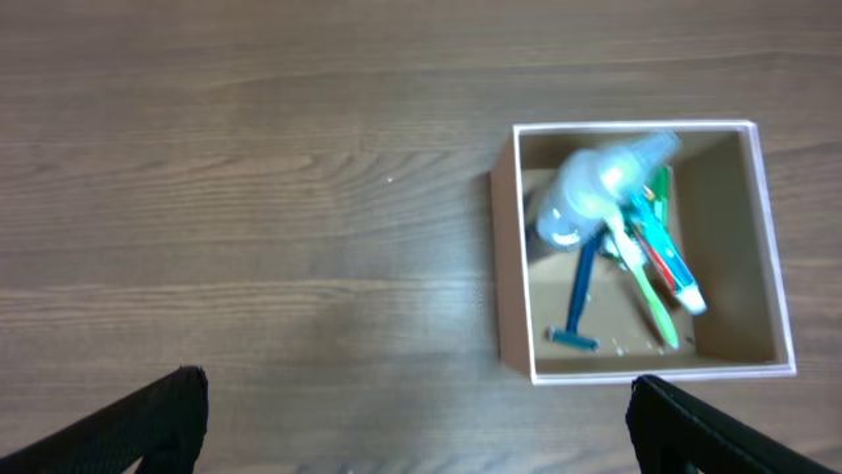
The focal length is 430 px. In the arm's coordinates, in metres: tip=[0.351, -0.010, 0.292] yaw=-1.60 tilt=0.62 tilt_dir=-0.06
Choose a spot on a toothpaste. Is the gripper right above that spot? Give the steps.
Toothpaste: at (650, 232)
Going straight down, the gripper lands at: (412, 328)
Gap right in the picture ≈ 0.203 m
Gap up in the picture ≈ 0.084 m
Picture right, in the arm's axes = (cos(yaw), sin(yaw)) = (cos(-1.60), sin(-1.60)) = (-0.029, -1.000)
Picture up, in the arm's axes = (-sin(yaw), cos(yaw)) = (1.000, -0.029)
Move = gap right × picture right + gap up × picture up = 0.203 × (-0.029, -1.000) + 0.084 × (1.000, -0.029) = (0.078, -0.205) m
New position = tip + move = (0.351, -0.010) + (0.078, -0.205) = (0.429, -0.215) m
Distance to move = √(0.078² + (-0.205)²) = 0.219 m
Lined up (within 0.02 m)? 0.219 ≥ 0.02, so no
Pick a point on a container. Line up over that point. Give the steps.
Container: at (734, 346)
Going straight down, the gripper lands at: (412, 328)
Gap right in the picture ≈ 0.264 m
Gap up in the picture ≈ -0.011 m
Picture right, in the arm's axes = (cos(yaw), sin(yaw)) = (cos(-1.60), sin(-1.60)) = (-0.029, -1.000)
Picture up, in the arm's axes = (-sin(yaw), cos(yaw)) = (1.000, -0.029)
Move = gap right × picture right + gap up × picture up = 0.264 × (-0.029, -1.000) + (-0.011) × (1.000, -0.029) = (-0.019, -0.264) m
New position = tip + move = (0.351, -0.010) + (-0.019, -0.264) = (0.332, -0.274) m
Distance to move = √((-0.019)² + (-0.264)²) = 0.265 m
Lined up to begin with (within 0.02 m)? 0.265 ≥ 0.02, so no
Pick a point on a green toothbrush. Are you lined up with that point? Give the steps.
Green toothbrush: at (629, 256)
Going straight down, the gripper lands at: (412, 328)
Gap right in the picture ≈ 0.190 m
Gap up in the picture ≈ 0.066 m
Picture right, in the arm's axes = (cos(yaw), sin(yaw)) = (cos(-1.60), sin(-1.60)) = (-0.029, -1.000)
Picture up, in the arm's axes = (-sin(yaw), cos(yaw)) = (1.000, -0.029)
Move = gap right × picture right + gap up × picture up = 0.190 × (-0.029, -1.000) + 0.066 × (1.000, -0.029) = (0.060, -0.192) m
New position = tip + move = (0.351, -0.010) + (0.060, -0.192) = (0.411, -0.202) m
Distance to move = √(0.060² + (-0.192)²) = 0.201 m
Lined up (within 0.02 m)? 0.201 ≥ 0.02, so no
